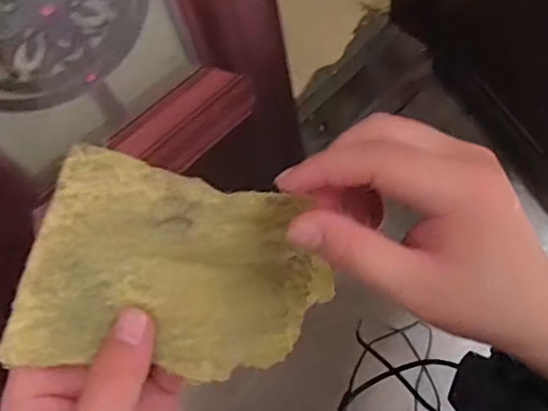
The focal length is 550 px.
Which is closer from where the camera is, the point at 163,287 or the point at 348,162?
the point at 348,162

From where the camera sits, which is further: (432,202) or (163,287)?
(163,287)

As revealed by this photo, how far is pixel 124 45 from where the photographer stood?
865 mm

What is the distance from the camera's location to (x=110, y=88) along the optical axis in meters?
0.90

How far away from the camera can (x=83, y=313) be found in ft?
0.81

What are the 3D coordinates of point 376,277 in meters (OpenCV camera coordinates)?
(0.043, 0.029, 0.224)

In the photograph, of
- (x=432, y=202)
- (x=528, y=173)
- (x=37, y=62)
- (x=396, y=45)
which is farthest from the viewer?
(x=396, y=45)

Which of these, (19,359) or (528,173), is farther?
(528,173)

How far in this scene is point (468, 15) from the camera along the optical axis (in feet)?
5.56

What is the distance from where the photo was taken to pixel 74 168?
0.784 feet

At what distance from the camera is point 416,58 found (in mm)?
1939

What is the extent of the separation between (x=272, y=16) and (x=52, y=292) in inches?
34.42

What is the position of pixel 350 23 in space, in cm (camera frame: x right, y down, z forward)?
(30.2, -71.4, 211.6)

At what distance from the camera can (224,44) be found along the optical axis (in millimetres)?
992

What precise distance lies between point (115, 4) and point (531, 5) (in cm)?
112.4

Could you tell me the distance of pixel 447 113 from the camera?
6.310ft

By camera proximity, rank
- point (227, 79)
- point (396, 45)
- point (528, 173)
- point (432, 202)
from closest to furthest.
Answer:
point (432, 202) < point (227, 79) < point (528, 173) < point (396, 45)

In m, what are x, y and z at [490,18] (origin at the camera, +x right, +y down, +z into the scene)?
(0.664, -0.574, 1.596)

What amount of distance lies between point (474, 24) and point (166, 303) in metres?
1.71

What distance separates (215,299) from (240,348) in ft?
0.11

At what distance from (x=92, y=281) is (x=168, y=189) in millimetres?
49

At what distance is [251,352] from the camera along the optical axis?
0.29 metres

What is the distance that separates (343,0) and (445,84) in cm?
53.2
